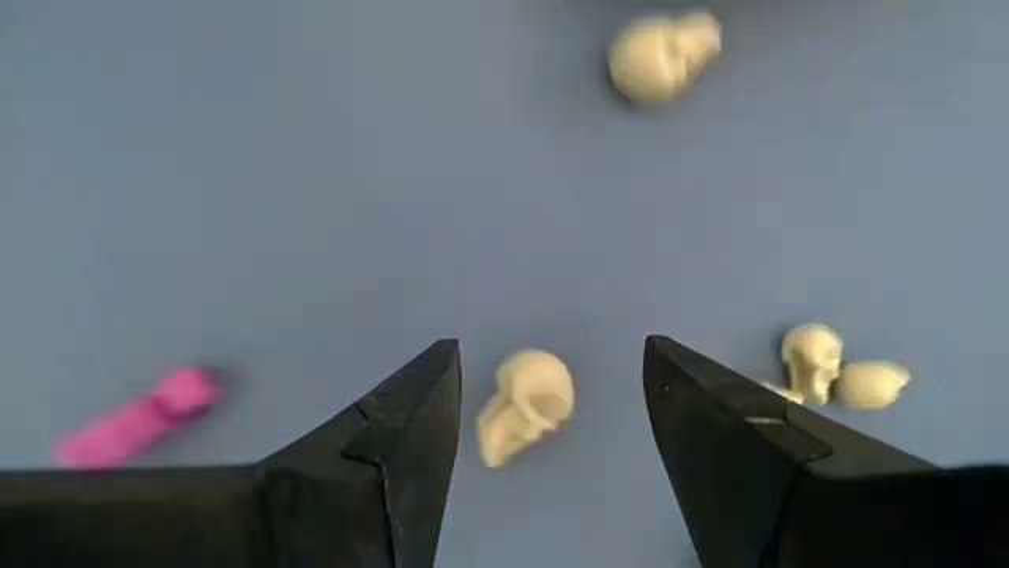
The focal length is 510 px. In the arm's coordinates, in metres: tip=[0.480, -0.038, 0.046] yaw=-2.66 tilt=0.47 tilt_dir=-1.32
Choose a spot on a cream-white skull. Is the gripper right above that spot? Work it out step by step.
Cream-white skull: at (530, 404)
Where the gripper would land: (523, 359)
Gap right in the image ≈ 0.002 m
Gap up in the image ≈ -0.012 m
Image right, in the arm's axes = (cos(yaw), sin(yaw)) = (cos(-2.66), sin(-2.66)) = (-0.886, -0.463)
Image up, in the arm's axes = (-sin(yaw), cos(yaw)) = (0.463, -0.886)
Move = gap right × image right + gap up × image up = 0.002 × (-0.886, -0.463) + (-0.012) × (0.463, -0.886) = (-0.007, 0.010) m
New position = tip + move = (0.480, -0.038) + (-0.007, 0.010) = (0.473, -0.028) m
Length of the move = √((-0.007)² + 0.010²) = 0.012 m
Lined up (within 0.02 m)? 0.012 < 0.02, so yes
